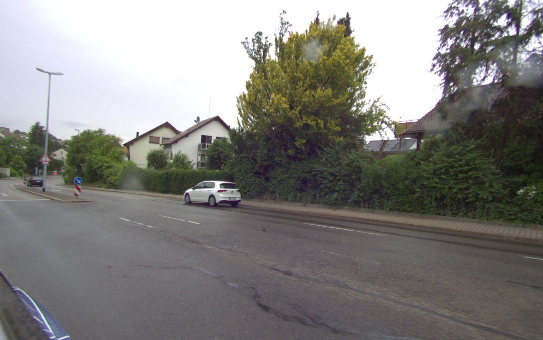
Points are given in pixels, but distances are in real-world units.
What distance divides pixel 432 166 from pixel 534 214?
3632mm

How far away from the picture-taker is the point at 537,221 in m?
10.1

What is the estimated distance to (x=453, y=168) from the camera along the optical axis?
11735mm

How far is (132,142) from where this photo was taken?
56.6 m

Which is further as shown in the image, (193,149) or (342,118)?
(193,149)

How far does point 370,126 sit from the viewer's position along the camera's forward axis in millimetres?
20607

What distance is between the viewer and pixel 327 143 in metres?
16.9

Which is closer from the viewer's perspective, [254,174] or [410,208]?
[410,208]

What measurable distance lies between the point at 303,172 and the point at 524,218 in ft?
33.4

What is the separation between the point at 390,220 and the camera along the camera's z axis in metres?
11.6

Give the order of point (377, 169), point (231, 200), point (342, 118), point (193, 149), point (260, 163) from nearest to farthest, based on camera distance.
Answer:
point (377, 169)
point (231, 200)
point (342, 118)
point (260, 163)
point (193, 149)

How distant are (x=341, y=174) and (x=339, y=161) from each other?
2.23 ft

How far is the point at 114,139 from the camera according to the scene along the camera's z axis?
48.6 meters

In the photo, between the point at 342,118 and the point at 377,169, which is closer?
the point at 377,169

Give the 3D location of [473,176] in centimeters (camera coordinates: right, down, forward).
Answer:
(812, 25, 1174)

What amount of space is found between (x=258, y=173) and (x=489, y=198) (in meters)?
14.7

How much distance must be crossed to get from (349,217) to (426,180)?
12.2 feet

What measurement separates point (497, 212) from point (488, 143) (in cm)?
354

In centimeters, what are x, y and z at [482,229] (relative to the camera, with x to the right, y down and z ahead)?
(698, 192, 967)

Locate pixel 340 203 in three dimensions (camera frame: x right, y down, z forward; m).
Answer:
(3.64, 1.69, 15.37)

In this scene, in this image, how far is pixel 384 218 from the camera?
39.8ft

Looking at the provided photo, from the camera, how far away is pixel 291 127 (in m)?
17.0

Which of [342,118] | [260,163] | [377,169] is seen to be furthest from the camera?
[260,163]
